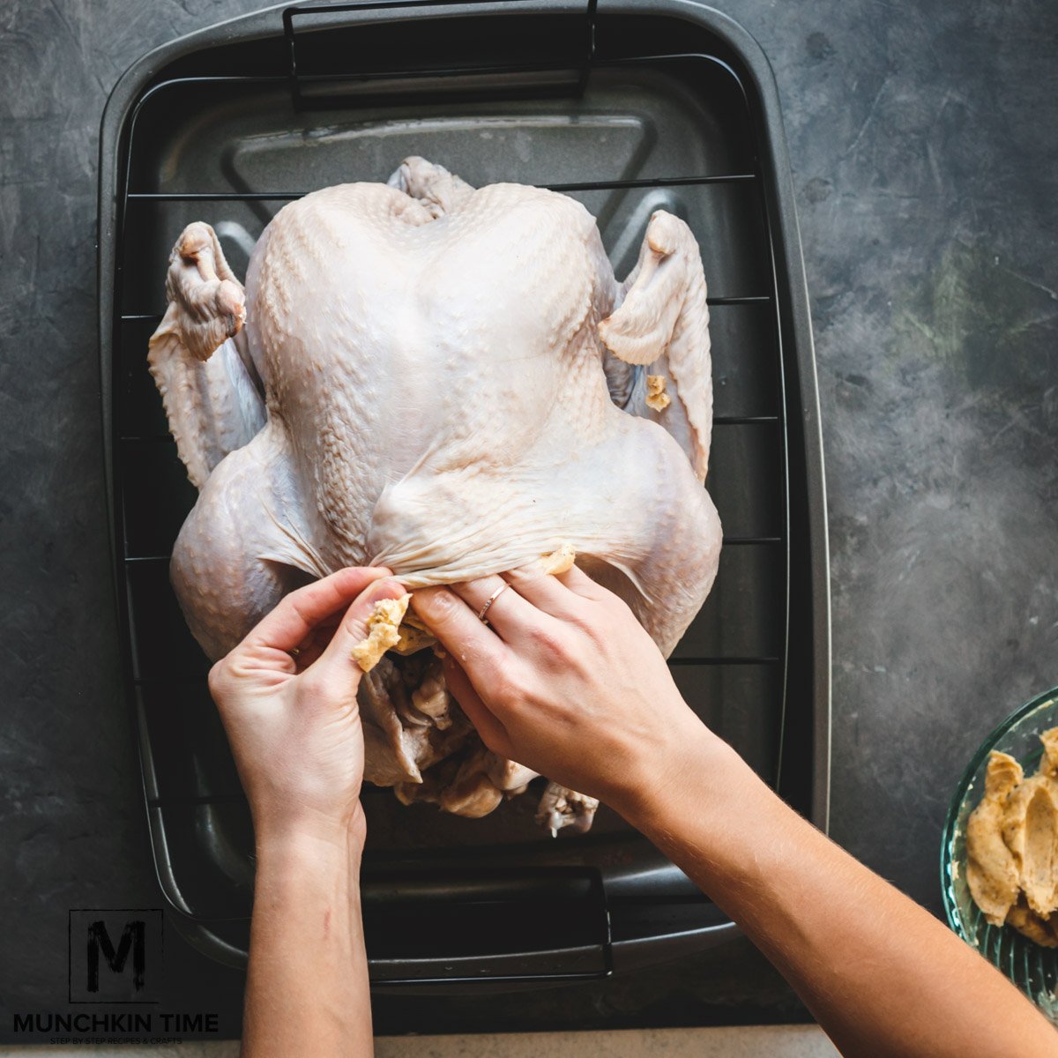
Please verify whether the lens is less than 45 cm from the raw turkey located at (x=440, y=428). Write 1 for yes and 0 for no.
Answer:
0
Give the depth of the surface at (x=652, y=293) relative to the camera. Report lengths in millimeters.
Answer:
736
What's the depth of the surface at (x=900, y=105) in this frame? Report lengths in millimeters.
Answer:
903
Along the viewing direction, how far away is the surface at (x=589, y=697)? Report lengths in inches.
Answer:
25.7
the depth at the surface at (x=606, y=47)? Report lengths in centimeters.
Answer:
85.7
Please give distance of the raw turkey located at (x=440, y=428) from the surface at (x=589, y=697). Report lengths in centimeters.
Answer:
13.7
